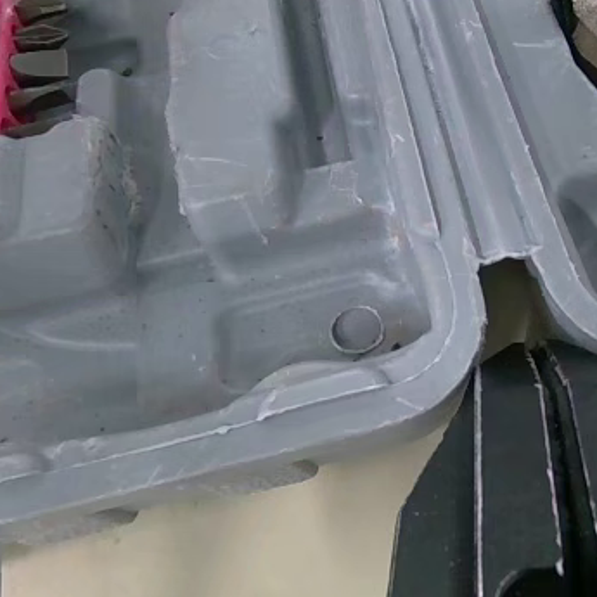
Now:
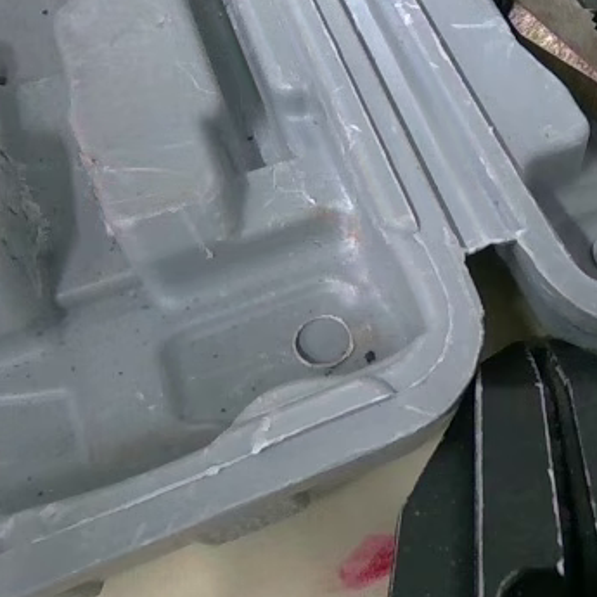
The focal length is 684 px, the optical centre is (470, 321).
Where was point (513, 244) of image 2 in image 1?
[527, 259]
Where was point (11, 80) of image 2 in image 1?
[134, 72]
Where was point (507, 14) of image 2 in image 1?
[570, 35]
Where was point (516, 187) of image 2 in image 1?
[540, 205]
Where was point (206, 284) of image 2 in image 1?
[262, 266]
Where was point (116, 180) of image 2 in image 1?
[193, 168]
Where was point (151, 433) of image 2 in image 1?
[196, 391]
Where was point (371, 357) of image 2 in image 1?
[394, 348]
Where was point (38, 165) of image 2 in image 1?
[142, 149]
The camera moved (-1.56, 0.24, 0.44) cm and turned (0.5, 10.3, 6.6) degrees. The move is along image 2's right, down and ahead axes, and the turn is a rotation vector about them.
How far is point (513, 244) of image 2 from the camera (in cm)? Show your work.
Same point in image 1: (527, 259)
Lens distortion: small
Corrected for the turn = (527, 259) rotated by (-0.5, -10.3, -6.6) degrees = (397, 266)
Shift in x = 397 - 513 = -116 px
Pixels from centre = 397 - 470 = -73 px
Depth = (focal length * move right - pixels from centre * move ahead) / shift = (684 * (-1.56) - (-73) * 0.44) / (-116) = (-1067.04 - (-32.12)) / (-116) = -1034.92 / (-116) = 8.9 cm
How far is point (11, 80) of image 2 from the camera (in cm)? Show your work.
Same point in image 1: (134, 72)
Lens distortion: small
Corrected for the turn = (134, 72) rotated by (-0.5, -10.3, -6.6) degrees = (-65, 102)
Shift in x = -65 - 11 = -76 px
Pixels from centre = -65 - 470 = -535 px
Depth = (focal length * move right - pixels from centre * move ahead) / shift = (684 * (-1.56) - (-535) * 0.44) / (-76) = (-1067.04 - (-235.4)) / (-76) = -831.64 / (-76) = 10.9 cm
